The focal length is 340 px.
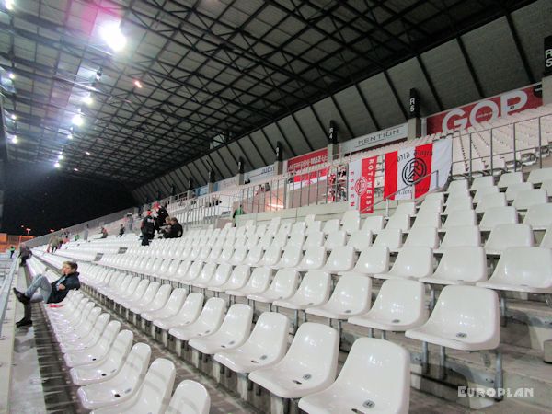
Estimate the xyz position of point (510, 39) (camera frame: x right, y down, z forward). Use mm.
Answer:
(6554, -4700, 9469)

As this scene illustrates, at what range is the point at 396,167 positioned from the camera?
5.54 m

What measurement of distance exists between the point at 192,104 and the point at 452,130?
447 inches

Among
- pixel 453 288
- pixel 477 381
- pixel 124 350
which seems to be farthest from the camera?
pixel 124 350

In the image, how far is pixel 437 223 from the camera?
12.1 ft

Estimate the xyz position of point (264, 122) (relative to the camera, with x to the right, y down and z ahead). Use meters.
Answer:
(-0.59, -4.34, 17.44)

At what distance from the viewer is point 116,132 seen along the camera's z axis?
65.4ft

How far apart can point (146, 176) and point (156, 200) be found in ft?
7.80

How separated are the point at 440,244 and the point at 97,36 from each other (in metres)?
12.3

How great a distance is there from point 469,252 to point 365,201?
3.19 meters

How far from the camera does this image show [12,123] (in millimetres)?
19375

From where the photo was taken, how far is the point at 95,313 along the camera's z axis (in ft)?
11.6

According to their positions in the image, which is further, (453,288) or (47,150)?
(47,150)

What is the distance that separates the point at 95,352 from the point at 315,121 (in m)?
13.7

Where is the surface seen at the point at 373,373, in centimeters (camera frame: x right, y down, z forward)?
(44, 75, 151)

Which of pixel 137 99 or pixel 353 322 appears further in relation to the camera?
pixel 137 99

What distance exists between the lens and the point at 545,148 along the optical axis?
18.2 ft

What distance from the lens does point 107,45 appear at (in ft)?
38.2

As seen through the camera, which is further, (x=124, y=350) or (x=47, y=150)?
(x=47, y=150)

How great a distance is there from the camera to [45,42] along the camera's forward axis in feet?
37.4

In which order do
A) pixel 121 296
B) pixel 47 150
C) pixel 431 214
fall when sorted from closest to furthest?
pixel 431 214, pixel 121 296, pixel 47 150

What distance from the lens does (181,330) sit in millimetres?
2719

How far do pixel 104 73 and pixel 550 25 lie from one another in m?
14.8
